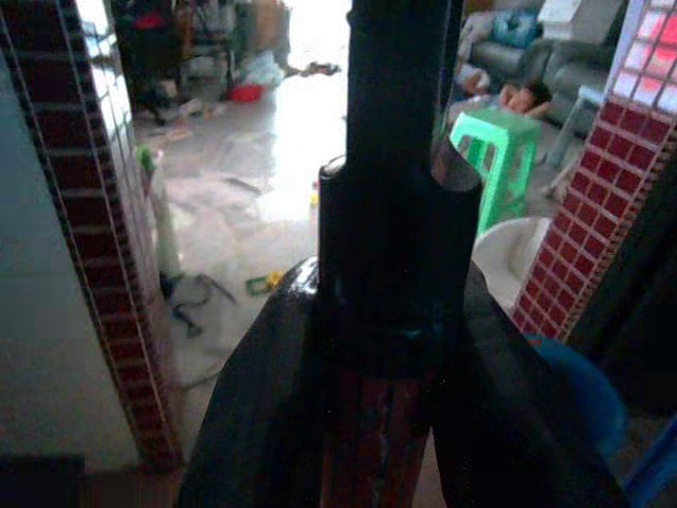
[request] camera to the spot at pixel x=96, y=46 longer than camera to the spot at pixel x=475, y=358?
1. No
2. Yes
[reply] 2
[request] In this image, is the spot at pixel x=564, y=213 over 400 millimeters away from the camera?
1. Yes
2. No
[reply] 1
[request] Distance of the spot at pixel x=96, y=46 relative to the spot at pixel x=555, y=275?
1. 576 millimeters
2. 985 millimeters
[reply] 2
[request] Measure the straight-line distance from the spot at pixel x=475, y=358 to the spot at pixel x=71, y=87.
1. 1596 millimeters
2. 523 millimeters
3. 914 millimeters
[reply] 2
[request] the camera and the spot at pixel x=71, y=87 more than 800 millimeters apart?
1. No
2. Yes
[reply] 1
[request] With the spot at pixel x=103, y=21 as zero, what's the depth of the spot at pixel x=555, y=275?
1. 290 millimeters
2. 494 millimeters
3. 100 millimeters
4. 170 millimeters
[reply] 2
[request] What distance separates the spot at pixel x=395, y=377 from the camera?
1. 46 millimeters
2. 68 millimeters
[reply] 2
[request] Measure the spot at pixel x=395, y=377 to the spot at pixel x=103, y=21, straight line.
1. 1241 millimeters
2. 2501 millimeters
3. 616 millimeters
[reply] 3
